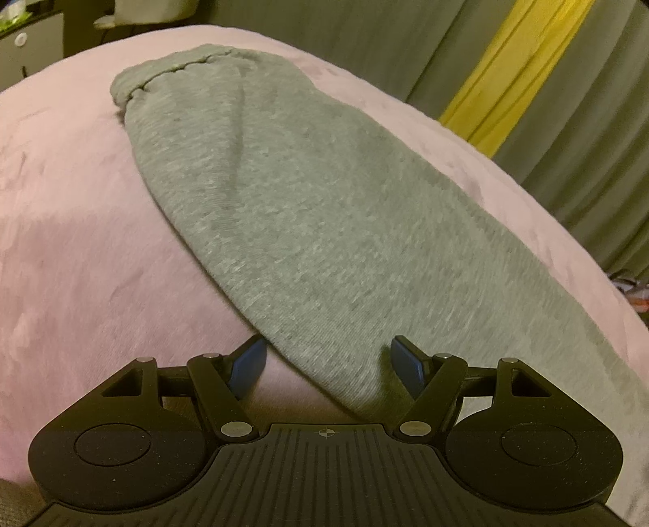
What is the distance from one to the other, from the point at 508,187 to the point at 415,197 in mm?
258

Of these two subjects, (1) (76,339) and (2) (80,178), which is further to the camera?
(2) (80,178)

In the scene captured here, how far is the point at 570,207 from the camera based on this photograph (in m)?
0.959

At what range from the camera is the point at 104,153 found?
0.184m

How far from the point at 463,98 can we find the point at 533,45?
1.209 feet

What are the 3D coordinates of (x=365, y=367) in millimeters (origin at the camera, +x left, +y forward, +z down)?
(-20, 158, 54)

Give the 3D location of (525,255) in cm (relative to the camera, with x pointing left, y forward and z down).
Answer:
(-20.9, 27.4, -1.3)

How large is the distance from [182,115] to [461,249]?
24.6 centimetres

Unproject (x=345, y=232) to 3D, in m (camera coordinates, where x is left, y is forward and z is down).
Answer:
(-0.011, 0.206, -0.024)

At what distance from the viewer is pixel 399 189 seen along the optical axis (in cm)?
25.5

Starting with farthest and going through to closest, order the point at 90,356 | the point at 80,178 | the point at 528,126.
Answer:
1. the point at 528,126
2. the point at 80,178
3. the point at 90,356

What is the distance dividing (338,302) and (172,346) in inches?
3.77

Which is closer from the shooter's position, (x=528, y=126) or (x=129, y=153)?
(x=129, y=153)

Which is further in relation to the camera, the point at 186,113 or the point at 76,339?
the point at 186,113

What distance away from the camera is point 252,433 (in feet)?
0.198

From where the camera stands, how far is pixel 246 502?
4.0 centimetres

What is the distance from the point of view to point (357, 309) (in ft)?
0.582

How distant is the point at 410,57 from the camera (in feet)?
2.919

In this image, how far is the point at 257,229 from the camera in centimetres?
18.1

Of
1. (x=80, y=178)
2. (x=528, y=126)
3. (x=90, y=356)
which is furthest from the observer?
(x=528, y=126)

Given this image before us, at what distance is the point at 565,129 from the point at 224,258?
1235mm

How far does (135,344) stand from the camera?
12.7 centimetres

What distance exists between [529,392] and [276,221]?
165 millimetres
